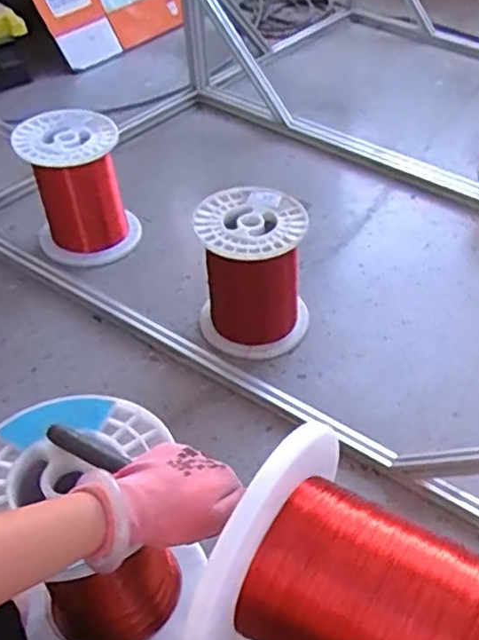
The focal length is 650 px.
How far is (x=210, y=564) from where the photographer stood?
385 mm

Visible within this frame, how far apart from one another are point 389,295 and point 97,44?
1.322 metres

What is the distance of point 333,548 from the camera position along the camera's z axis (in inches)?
15.76

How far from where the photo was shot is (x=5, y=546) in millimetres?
388

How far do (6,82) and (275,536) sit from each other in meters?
1.950

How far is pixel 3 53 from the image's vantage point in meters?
2.003

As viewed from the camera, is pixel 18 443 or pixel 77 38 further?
pixel 77 38

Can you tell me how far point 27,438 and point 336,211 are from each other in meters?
1.127

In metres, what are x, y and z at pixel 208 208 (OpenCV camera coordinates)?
(-0.048, -0.188, 1.173)

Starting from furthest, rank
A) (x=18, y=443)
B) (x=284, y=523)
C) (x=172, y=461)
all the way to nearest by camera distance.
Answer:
(x=18, y=443), (x=172, y=461), (x=284, y=523)

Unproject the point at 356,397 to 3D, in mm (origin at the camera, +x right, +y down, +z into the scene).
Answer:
(216, 143, 1169)

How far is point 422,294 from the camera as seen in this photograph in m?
1.332

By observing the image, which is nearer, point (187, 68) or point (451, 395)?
point (451, 395)

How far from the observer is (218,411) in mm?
1102

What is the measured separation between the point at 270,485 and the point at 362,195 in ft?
4.309

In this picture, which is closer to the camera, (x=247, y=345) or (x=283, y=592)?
(x=283, y=592)

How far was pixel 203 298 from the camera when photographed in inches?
53.57

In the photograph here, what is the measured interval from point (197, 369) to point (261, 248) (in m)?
0.260

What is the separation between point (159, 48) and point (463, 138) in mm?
1023

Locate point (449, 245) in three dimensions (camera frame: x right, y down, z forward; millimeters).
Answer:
(479, -168, 1458)

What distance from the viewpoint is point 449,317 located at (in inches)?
50.53

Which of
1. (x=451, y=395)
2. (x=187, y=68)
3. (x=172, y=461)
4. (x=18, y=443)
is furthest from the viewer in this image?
(x=187, y=68)

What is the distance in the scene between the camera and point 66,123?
1.376 metres
